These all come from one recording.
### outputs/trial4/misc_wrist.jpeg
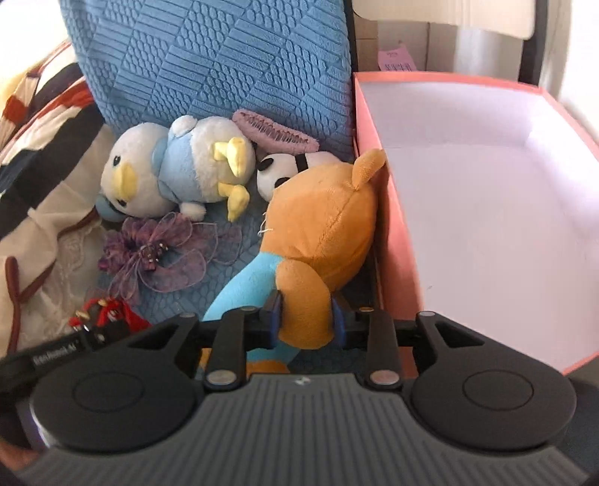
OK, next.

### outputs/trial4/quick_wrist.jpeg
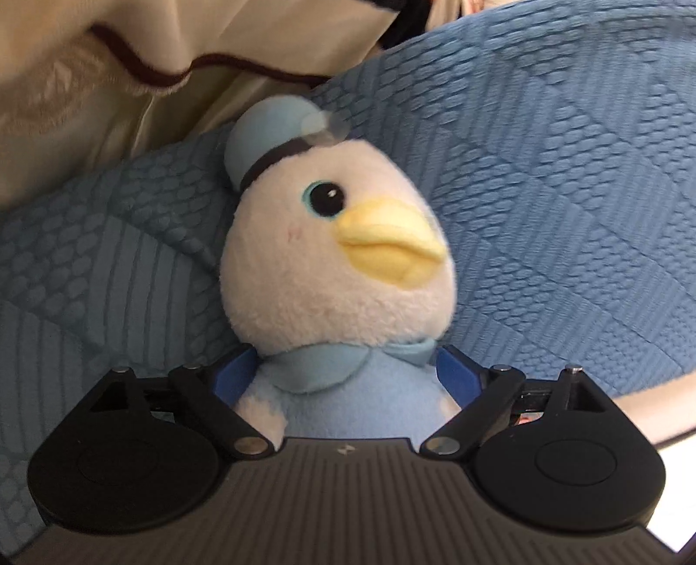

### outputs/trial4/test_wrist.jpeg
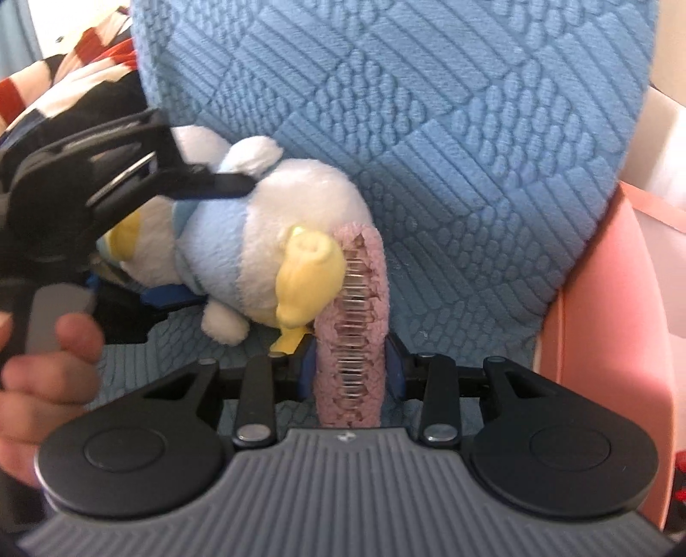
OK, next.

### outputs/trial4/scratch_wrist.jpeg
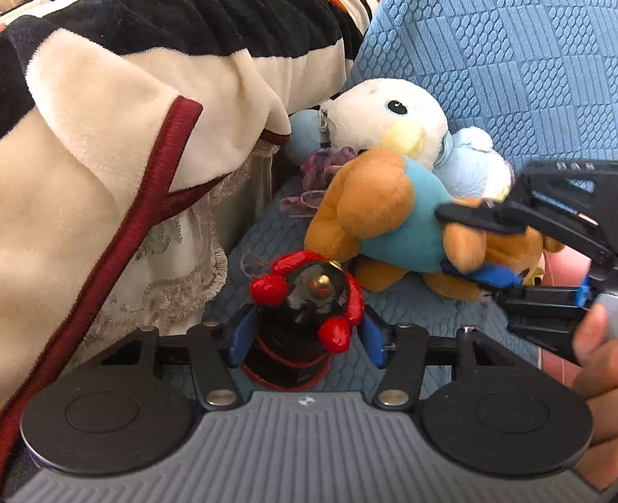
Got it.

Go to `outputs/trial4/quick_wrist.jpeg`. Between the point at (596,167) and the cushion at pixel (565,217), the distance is 1.9 inches.
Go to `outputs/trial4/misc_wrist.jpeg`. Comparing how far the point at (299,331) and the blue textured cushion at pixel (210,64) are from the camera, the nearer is the point at (299,331).
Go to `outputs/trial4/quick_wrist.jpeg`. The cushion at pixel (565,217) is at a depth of 8.3 inches.
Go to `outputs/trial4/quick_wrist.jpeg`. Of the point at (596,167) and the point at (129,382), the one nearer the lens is the point at (129,382).
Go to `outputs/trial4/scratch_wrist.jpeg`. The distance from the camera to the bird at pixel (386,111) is 9.5 inches.
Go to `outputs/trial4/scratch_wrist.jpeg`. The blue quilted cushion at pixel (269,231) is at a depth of 10.4 inches.
